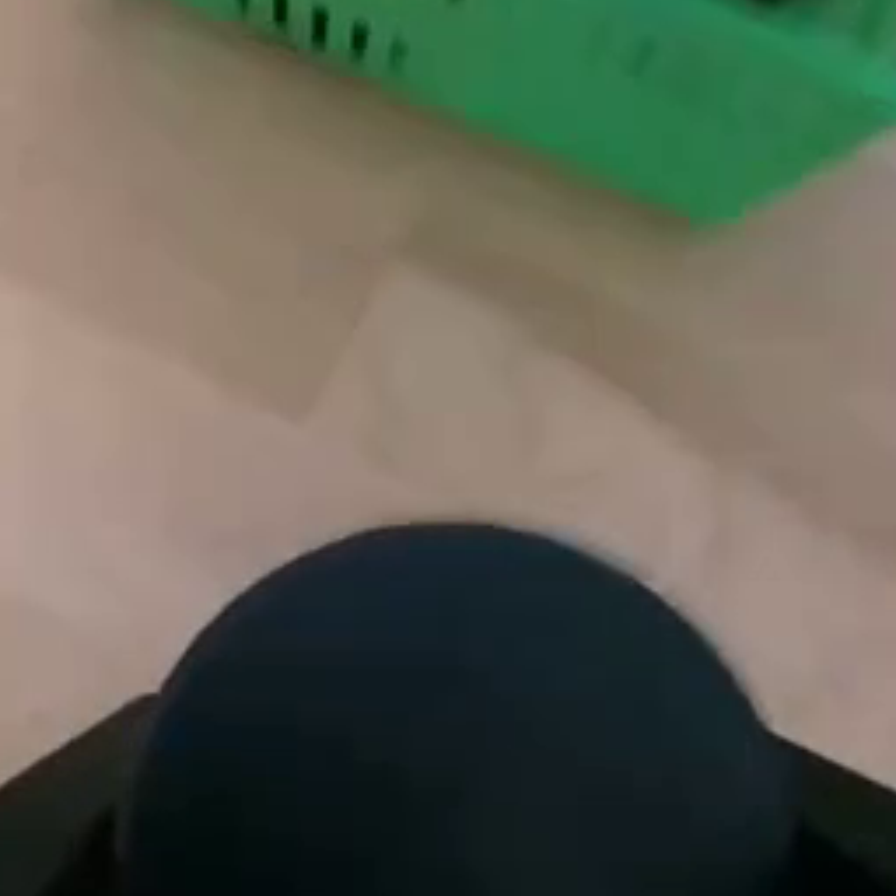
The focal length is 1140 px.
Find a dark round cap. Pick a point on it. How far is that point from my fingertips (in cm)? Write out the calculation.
Where the fingertips would meet: pixel (413, 739), depth ≈ 10.9 cm
Dark round cap: pixel (463, 806), depth ≈ 7.1 cm
Ahead = object depth - fingertip depth = 7.1 - 10.9 = -3.8 cm
Right of the fingertips ≈ -0.1 cm
Down from the fingertips ≈ -0.2 cm
Straight-line distance = √(ahead² + right² + down²) = √((-3.8)² + (-0.1)² + (-0.2)²) = 3.8 cm
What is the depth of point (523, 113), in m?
0.190
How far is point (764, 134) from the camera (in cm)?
16.2
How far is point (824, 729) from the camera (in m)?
0.184
